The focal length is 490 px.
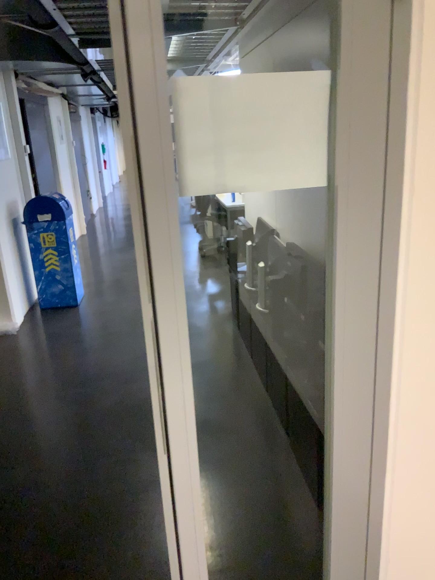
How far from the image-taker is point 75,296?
472 cm

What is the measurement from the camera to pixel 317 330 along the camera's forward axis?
2.31 m

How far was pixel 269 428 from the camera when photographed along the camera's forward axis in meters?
2.65

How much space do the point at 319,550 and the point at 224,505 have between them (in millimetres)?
437

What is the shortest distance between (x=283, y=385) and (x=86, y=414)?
117 cm

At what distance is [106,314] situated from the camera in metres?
4.43

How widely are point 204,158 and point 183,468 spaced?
2.16 ft

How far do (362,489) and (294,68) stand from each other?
2.23 m

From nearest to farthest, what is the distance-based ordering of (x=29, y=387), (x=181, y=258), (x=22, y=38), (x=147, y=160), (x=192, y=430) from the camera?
(x=147, y=160) < (x=181, y=258) < (x=192, y=430) < (x=29, y=387) < (x=22, y=38)

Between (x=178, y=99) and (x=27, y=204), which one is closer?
(x=178, y=99)

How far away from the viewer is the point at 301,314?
2447 millimetres

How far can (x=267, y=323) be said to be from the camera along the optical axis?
303cm

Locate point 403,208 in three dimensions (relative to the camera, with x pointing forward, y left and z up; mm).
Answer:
(955, -367, 148)

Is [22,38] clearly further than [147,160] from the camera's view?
Yes

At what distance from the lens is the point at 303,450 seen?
2385 mm

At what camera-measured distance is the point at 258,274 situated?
138 inches

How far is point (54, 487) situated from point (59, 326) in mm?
2134

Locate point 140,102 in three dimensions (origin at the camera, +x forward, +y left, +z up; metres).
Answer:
(0.84, 0.13, 0.32)

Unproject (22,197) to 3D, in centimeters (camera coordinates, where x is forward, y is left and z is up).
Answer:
(465, 186, 83)

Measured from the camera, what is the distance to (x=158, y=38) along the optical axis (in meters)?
0.82

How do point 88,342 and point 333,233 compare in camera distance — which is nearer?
point 333,233

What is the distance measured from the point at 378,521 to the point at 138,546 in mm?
1127

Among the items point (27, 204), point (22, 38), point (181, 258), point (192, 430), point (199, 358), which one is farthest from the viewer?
point (27, 204)
